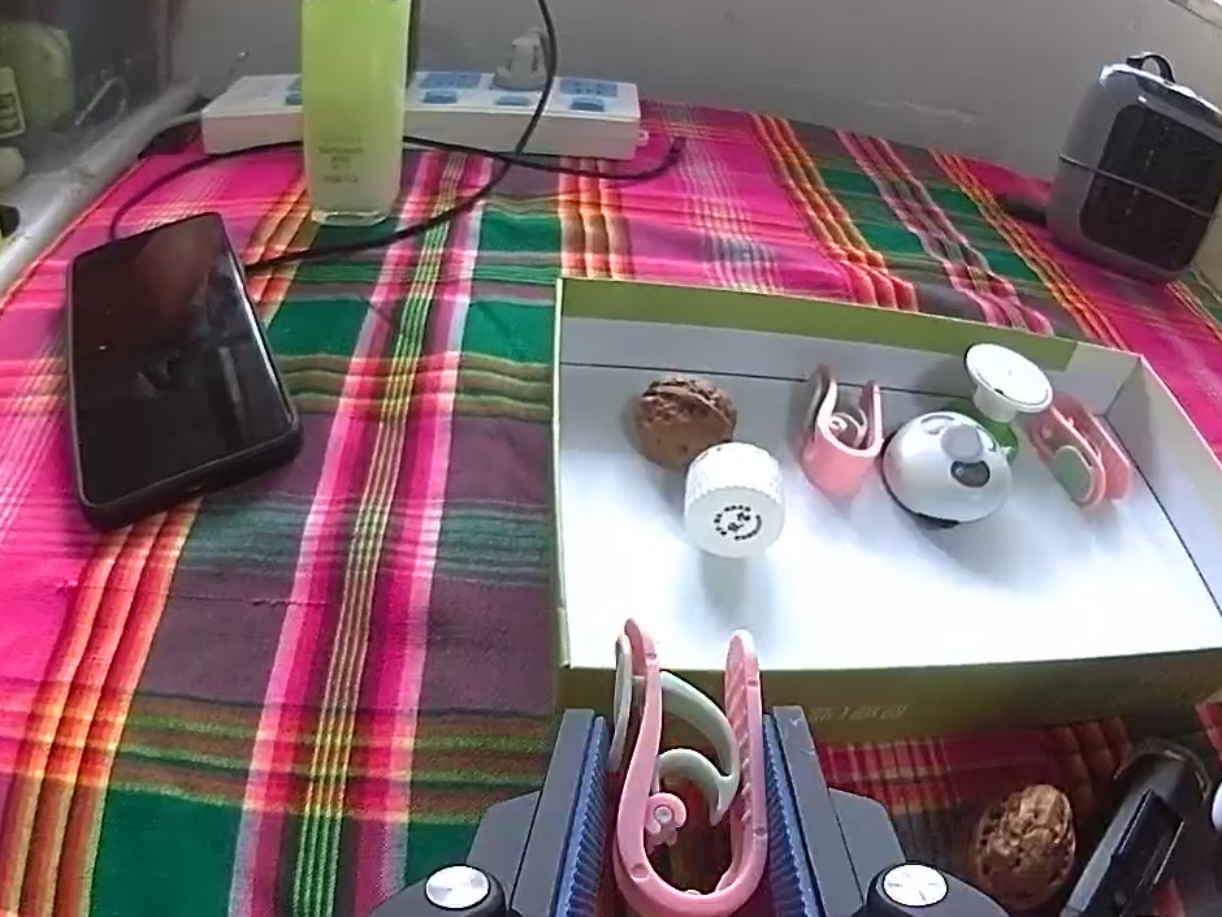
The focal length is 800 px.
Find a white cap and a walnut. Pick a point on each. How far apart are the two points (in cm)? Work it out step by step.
White cap: pixel (732, 513), depth ~ 21.0 cm
Walnut: pixel (683, 422), depth ~ 22.9 cm
Gap across the image ~ 2.9 cm
Depth gap = 22.9 - 21.0 = 1.9 cm
Straight-line distance = sqrt(gap across the image**2 + depth gap**2) = sqrt(2.9**2 + 1.9**2) = 3.5 cm
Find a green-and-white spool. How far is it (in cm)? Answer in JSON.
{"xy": [1006, 386], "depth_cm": 25.4}
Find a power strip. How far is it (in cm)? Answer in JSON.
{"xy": [486, 115], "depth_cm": 37.7}
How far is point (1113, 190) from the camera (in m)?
0.41
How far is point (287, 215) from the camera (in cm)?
32.3
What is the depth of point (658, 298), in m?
0.25
